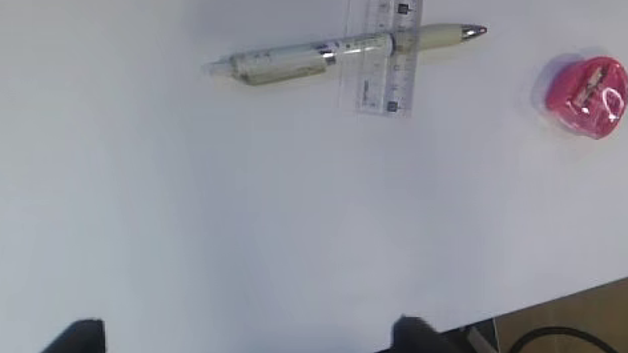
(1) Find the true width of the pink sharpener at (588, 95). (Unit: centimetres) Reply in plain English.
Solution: The breadth of the pink sharpener at (588, 95) is about 4.0 centimetres.
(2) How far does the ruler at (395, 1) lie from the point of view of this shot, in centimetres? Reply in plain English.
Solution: Looking through the camera, the ruler at (395, 1) is about 34.4 centimetres away.
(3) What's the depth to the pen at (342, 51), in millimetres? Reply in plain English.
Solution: In this image, the depth of the pen at (342, 51) is roughly 337 millimetres.
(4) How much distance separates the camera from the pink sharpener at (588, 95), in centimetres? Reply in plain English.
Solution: Seen from the camera, the pink sharpener at (588, 95) lies at a depth of 35.2 centimetres.
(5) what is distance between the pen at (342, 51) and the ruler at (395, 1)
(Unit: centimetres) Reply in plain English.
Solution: The ruler at (395, 1) lies at a distance from the pen at (342, 51) of about 4.0 centimetres.
